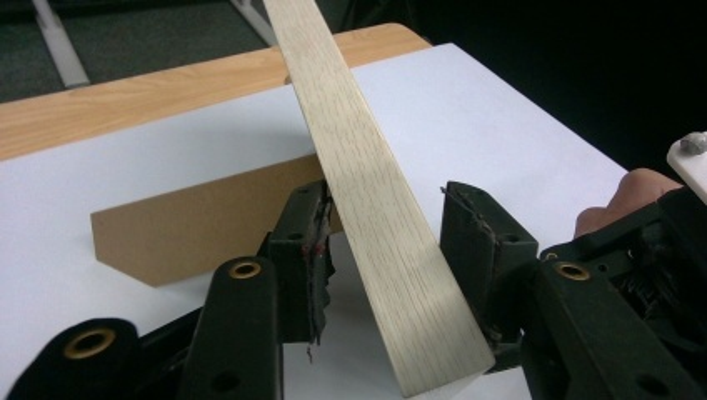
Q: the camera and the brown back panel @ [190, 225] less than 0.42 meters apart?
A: Yes.
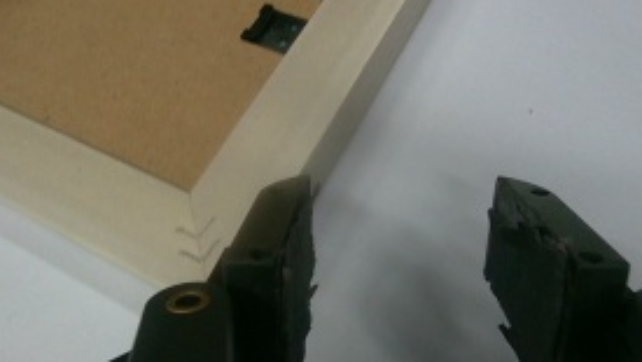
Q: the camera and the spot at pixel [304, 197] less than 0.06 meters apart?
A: No.
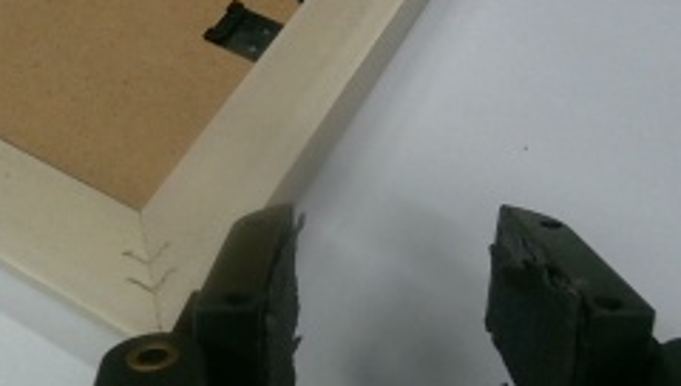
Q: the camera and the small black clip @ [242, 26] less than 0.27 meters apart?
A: Yes.
